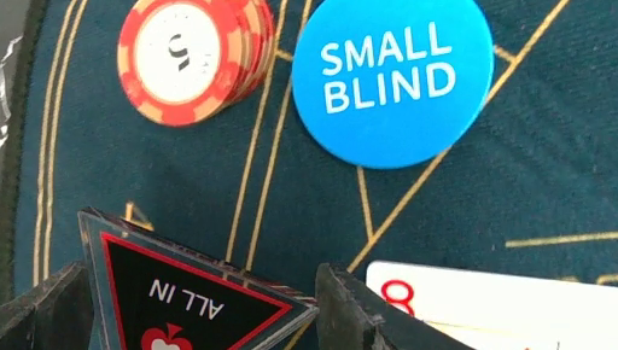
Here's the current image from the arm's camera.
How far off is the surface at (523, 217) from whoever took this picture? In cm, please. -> 13.8
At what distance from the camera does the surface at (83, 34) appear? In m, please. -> 0.171
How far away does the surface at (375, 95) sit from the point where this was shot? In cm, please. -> 14.0
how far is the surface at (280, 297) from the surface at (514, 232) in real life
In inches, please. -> 2.4
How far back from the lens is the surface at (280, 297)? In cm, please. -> 13.5
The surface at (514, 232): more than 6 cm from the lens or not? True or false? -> True
